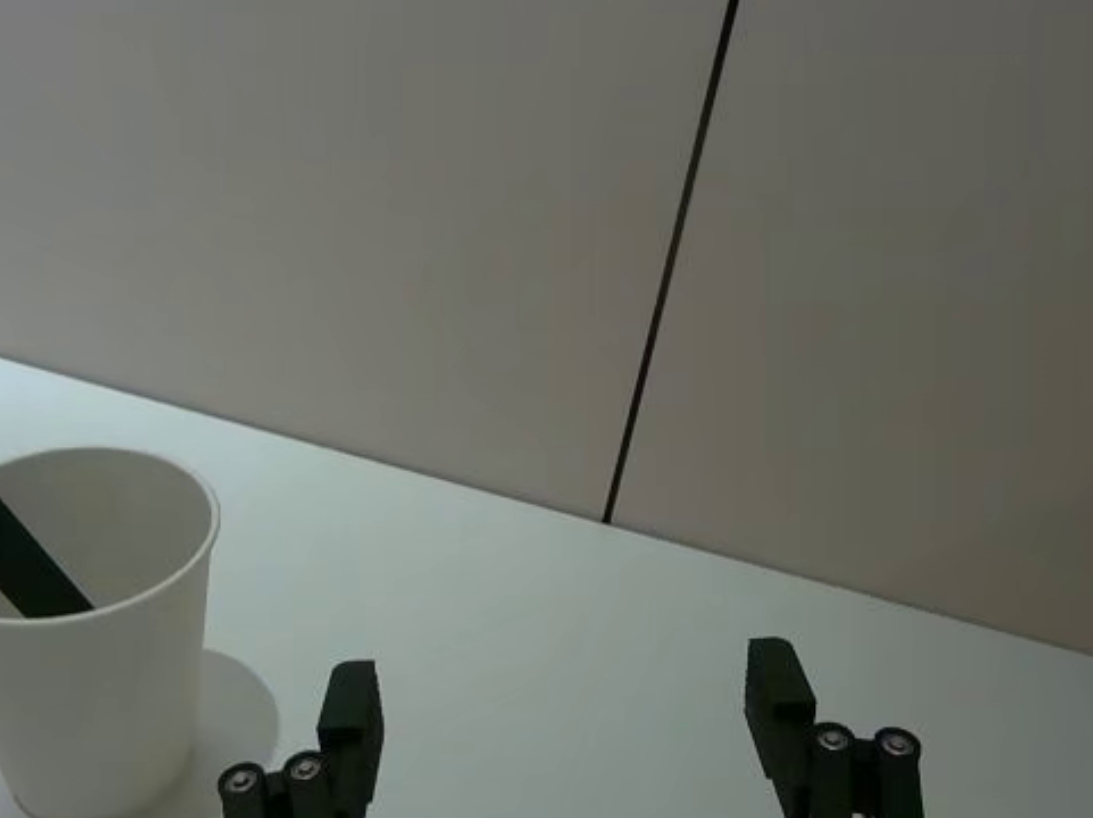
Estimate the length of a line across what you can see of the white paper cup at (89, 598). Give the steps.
True size: about 12.7 cm
Edge pixels: (19, 459), (178, 773)
Apparent size = sqrt((178 - 19)^2 + (773 - 459)^2) = 352 px
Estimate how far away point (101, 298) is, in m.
0.512
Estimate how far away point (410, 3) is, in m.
0.394
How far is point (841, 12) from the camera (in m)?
0.355
